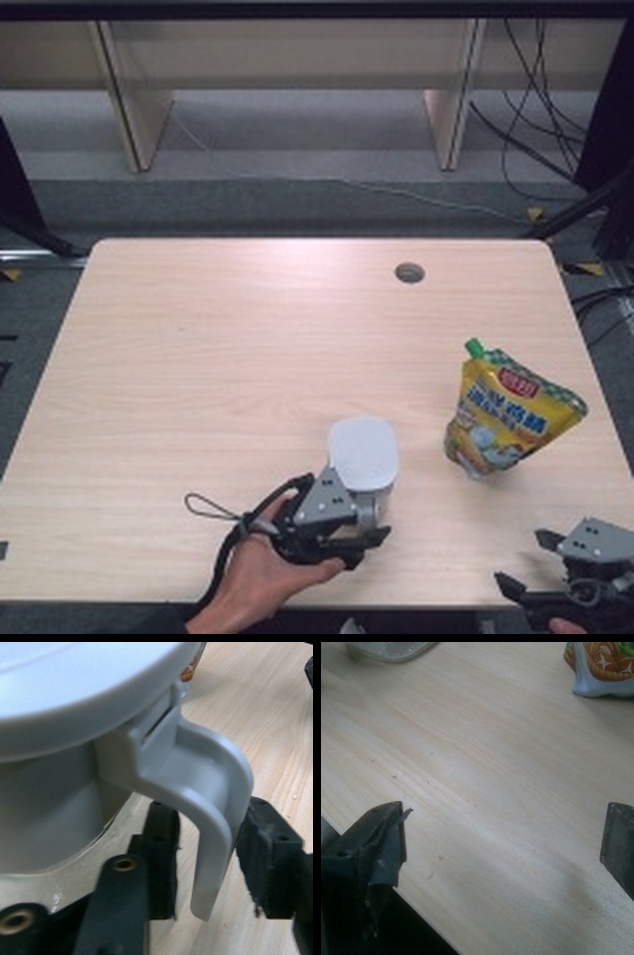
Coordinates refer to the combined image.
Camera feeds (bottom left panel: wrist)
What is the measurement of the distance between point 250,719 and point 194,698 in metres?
0.051

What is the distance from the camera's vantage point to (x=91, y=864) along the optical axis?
0.438ft

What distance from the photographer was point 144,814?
165 millimetres

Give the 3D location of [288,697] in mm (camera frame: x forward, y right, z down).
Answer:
(254, 124, -95)

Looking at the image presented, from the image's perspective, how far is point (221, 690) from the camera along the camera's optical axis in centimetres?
25.3

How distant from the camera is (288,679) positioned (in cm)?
27.6

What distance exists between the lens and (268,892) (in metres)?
0.074

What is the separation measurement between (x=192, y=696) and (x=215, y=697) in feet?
0.069

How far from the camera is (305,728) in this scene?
0.739ft

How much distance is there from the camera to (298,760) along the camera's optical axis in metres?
0.201

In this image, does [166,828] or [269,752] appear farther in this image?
[269,752]

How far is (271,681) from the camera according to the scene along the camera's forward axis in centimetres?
27.0

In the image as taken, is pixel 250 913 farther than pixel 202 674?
No

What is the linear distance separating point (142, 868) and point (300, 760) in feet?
0.589

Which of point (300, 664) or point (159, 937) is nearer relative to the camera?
point (159, 937)

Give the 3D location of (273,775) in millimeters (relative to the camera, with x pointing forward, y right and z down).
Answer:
(190, 81, -16)

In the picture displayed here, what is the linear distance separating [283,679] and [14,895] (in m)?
0.291
